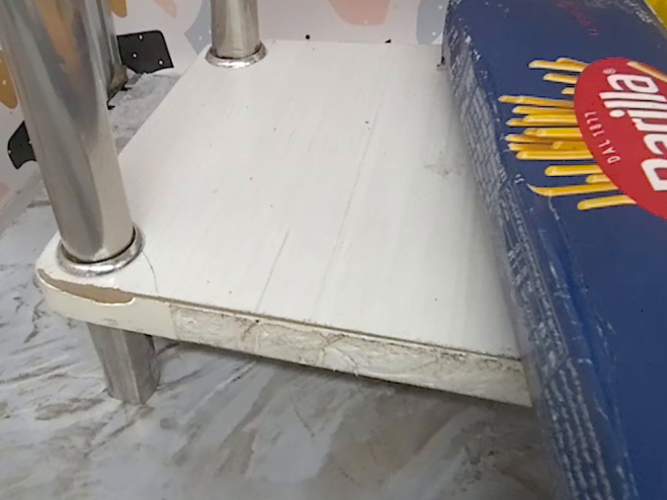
The surface at (x=288, y=306) — depth? Roughly is fine.
Answer: approximately 8 inches
Checking: how far is the surface at (x=418, y=242) from my camera right now? Roughly is fine.
Answer: approximately 9 inches
Next, the distance between the surface at (x=228, y=400) and the surface at (x=609, y=310). Roughly is fine.
Answer: approximately 6 inches
What's the distance from my viewpoint to the surface at (x=609, y=310)? Roughly is fine.
Answer: approximately 6 inches
How much further from the lens than the surface at (x=159, y=314) is the surface at (x=228, y=400)? Roughly is fine.
Answer: approximately 2 inches
